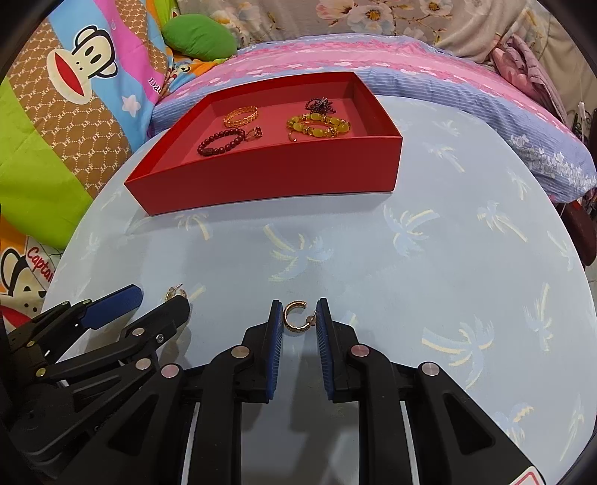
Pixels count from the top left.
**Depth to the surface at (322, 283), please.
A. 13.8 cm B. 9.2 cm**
A.

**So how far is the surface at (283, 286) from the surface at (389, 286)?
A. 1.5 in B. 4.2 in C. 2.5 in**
C.

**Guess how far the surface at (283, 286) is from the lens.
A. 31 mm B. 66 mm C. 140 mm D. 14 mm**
C.

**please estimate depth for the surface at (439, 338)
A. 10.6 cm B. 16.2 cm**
A.

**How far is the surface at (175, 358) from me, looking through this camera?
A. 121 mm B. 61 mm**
A.

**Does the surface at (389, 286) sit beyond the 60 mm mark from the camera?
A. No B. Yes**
B.

